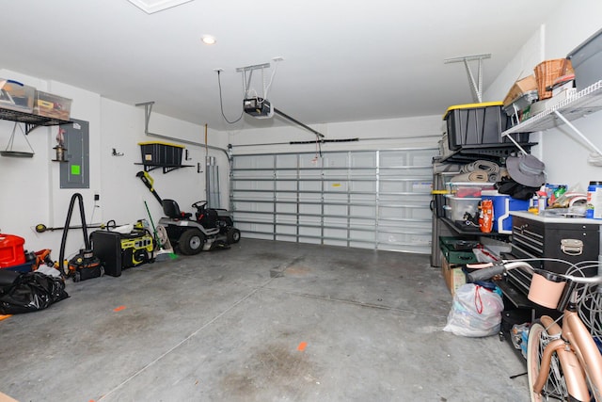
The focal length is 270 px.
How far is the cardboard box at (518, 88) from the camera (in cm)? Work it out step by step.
Edge pixels: (502, 101), (536, 82)
Real span ≈ 27.7 cm
Span in the image = √((536 - 502)² + (101 - 82)²) = 39 px
Depth = focal length × real span / span in the image = 270 × 27.7 / 39 = 191.8 cm
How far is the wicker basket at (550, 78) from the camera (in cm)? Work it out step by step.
Edge pixels: (535, 81), (574, 74)
Real span ≈ 24.3 cm
Span in the image = √((574 - 535)² + (81 - 74)²) = 40 px
Depth = focal length × real span / span in the image = 270 × 24.3 / 40 = 164.0 cm
